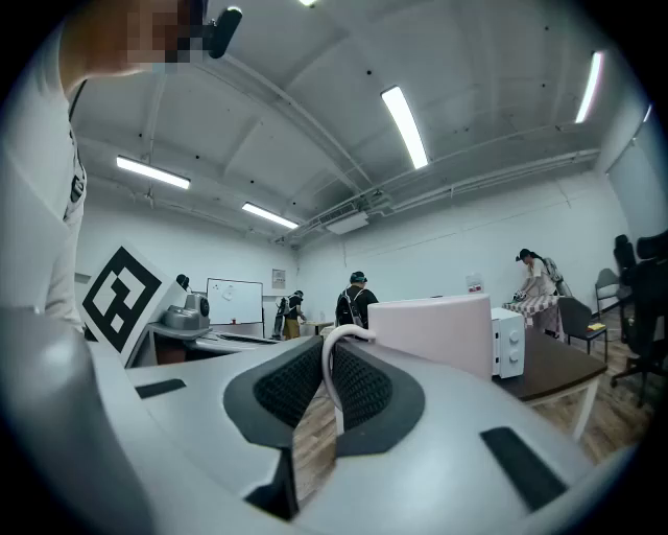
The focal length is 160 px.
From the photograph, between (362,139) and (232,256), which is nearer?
(362,139)

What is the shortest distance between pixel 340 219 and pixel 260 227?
2.032m

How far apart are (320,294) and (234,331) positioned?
2.304m

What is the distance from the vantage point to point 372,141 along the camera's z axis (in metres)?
2.182

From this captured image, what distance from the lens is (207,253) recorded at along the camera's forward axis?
298.7cm

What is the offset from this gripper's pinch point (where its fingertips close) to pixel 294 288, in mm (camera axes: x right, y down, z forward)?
(-1136, 731, 4564)

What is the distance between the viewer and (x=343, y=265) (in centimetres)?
387.6

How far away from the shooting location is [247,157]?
211.0 cm

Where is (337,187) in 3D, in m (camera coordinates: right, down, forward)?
(0.106, -1.564, 3.081)

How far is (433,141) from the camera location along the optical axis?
215.8 cm

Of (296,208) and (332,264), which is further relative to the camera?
(332,264)

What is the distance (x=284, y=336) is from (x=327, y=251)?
2563 mm

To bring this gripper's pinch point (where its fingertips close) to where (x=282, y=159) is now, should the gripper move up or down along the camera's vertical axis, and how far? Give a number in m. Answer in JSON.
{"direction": "up", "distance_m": 1.783}

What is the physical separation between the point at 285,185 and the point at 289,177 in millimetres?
237

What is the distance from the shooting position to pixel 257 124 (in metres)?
1.571

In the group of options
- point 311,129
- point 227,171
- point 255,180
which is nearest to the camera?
point 311,129

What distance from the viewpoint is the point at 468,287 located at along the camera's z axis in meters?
2.148

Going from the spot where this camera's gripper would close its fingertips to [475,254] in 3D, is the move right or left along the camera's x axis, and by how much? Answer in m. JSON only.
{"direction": "right", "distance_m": 2.460}

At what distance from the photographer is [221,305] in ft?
8.737

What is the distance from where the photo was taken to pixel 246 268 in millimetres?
3682

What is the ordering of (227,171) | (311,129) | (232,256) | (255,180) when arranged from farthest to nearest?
1. (232,256)
2. (255,180)
3. (227,171)
4. (311,129)

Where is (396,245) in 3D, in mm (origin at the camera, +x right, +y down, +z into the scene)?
(1329, -377, 3150)

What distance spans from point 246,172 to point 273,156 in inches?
24.49

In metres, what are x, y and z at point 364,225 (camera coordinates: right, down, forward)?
(0.724, -0.851, 3.447)

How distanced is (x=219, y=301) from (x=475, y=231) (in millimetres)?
4927

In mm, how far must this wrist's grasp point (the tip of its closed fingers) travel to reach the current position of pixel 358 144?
2970

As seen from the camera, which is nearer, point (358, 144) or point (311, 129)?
point (311, 129)
